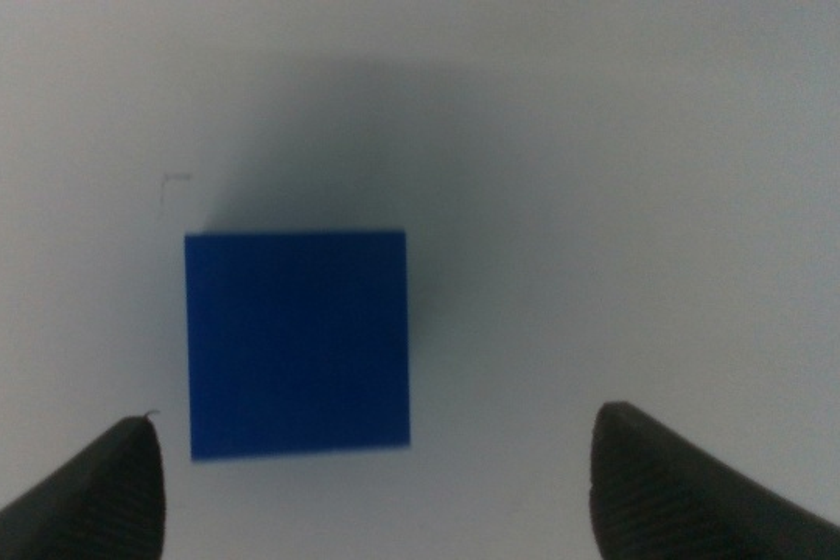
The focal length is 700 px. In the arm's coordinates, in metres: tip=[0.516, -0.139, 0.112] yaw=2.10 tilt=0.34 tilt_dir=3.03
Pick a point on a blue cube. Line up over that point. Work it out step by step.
Blue cube: pixel (297, 294)
Going straight down, the gripper lands at: (319, 379)
Error right in the picture ~ -0.004 m
Error up in the picture ~ 0.022 m
Picture right, in the arm's axes = (cos(yaw), sin(yaw)) = (cos(2.10), sin(2.10)) = (-0.505, 0.863)
Picture up, in the arm's axes = (-sin(yaw), cos(yaw)) = (-0.863, -0.505)
Move = error right * picture right + error up * picture up = -0.004 * (-0.505, 0.863) + 0.022 * (-0.863, -0.505) = (-0.017, -0.015) m
New position = tip + move = (0.516, -0.139) + (-0.017, -0.015) = (0.499, -0.154) m
Distance to move = sqrt((-0.017)**2 + (-0.015)**2) = 0.023 m
Lined up before moving (within 0.02 m)? 0.023 >= 0.02, so no
